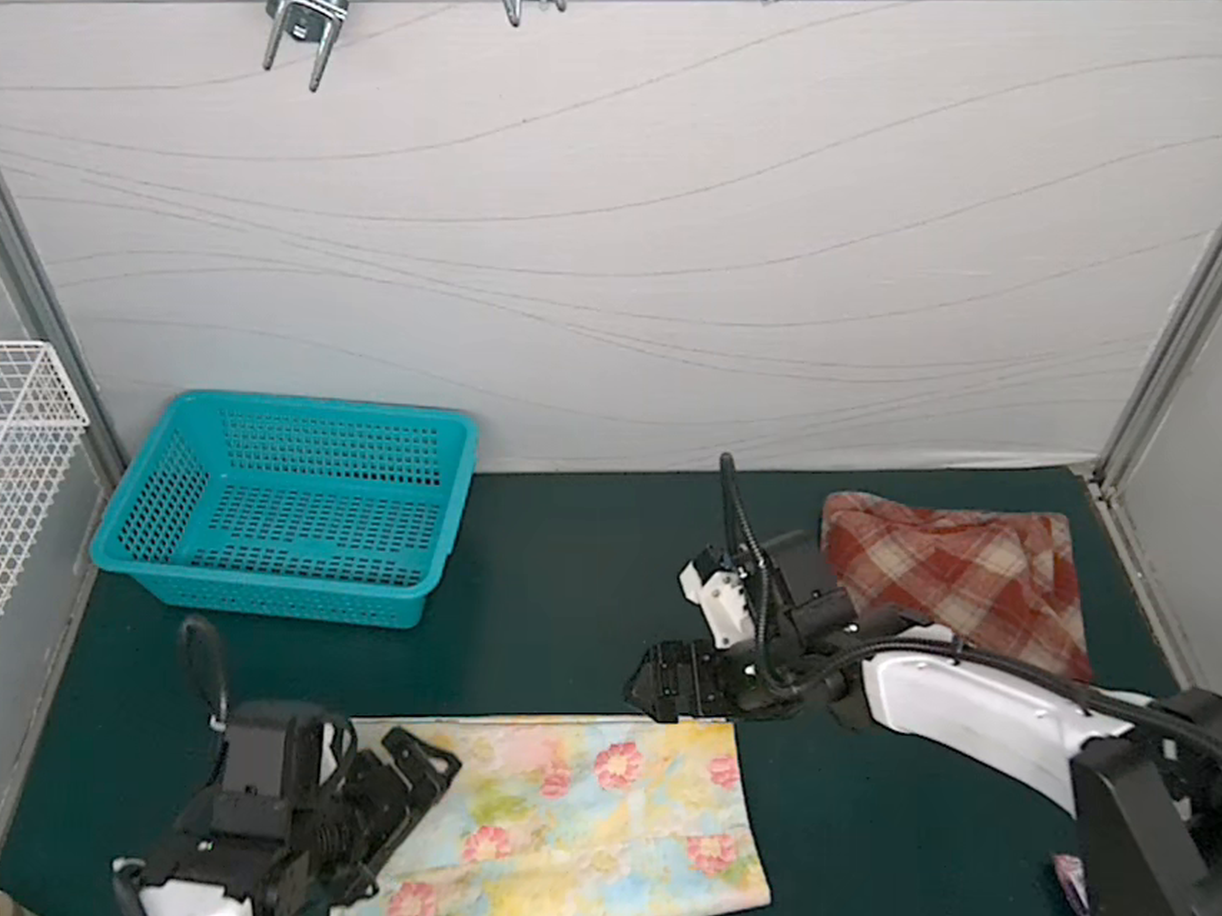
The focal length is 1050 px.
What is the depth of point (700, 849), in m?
0.922
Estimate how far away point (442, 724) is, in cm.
100.3
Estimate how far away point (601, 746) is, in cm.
98.9
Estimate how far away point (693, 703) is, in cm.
84.0
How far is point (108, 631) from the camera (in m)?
1.095
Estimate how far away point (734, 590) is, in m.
0.789
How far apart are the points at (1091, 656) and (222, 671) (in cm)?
84.9
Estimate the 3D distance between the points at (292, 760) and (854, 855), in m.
0.505
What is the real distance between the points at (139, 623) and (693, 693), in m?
0.612
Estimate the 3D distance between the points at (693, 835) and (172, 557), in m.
0.637
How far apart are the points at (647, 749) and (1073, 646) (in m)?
0.456
